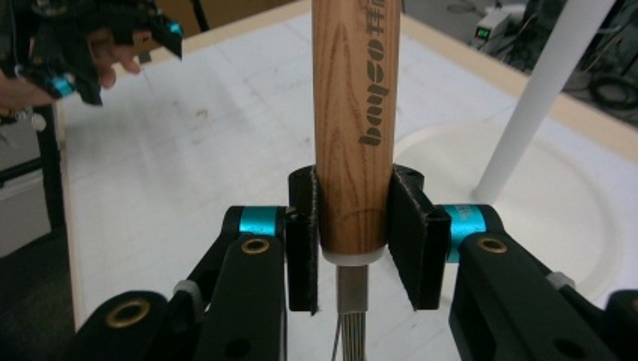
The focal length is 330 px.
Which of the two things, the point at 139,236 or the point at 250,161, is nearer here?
the point at 139,236

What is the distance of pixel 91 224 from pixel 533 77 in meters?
0.40

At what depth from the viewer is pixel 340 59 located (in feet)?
0.27

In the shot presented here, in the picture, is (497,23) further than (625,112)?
Yes

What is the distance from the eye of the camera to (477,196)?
291mm

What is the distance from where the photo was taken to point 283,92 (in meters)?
0.45

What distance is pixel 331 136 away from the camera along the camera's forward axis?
0.08 m

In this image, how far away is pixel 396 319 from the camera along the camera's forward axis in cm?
24.6

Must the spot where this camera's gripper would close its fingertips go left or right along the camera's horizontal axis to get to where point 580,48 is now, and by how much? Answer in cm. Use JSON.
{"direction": "right", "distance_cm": 13.3}

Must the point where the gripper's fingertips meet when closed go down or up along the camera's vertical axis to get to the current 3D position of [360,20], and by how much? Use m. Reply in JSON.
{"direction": "up", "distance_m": 0.048}

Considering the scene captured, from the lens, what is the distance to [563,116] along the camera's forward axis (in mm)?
373

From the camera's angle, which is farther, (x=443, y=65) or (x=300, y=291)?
(x=443, y=65)

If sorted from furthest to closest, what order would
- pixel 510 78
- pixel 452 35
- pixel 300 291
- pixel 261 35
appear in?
pixel 452 35, pixel 261 35, pixel 510 78, pixel 300 291

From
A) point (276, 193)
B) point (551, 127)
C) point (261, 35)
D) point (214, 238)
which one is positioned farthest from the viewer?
point (261, 35)

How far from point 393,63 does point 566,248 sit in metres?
0.26

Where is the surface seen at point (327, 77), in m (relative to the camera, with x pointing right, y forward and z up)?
(0.002, 0.083, 0.026)

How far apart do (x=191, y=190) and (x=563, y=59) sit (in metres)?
0.33

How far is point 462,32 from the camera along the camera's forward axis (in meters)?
1.83

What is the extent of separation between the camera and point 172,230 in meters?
0.32

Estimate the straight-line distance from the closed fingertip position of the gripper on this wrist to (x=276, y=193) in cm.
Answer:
22.9

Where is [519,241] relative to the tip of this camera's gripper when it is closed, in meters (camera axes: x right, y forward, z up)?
(0.155, 0.152, -0.043)

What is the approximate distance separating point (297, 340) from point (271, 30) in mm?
506

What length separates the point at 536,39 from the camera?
142.8 cm

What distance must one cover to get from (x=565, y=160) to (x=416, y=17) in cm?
200.0

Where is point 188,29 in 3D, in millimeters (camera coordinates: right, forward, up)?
(-739, 1853, 859)

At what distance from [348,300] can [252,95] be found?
1.310 feet

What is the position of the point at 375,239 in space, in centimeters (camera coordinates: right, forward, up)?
(1.5, 8.6, -1.6)
